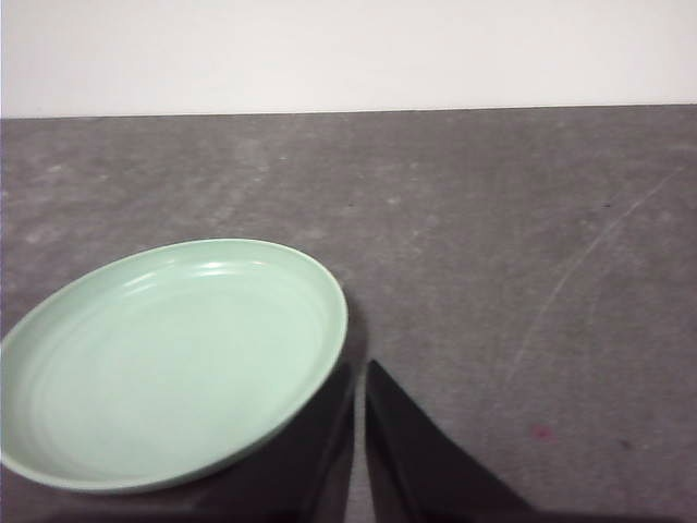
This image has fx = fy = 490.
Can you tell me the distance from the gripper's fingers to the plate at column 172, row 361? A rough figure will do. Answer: 21 centimeters
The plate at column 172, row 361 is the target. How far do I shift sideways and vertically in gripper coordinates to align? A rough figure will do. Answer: left: 11 centimeters, then down: 9 centimeters
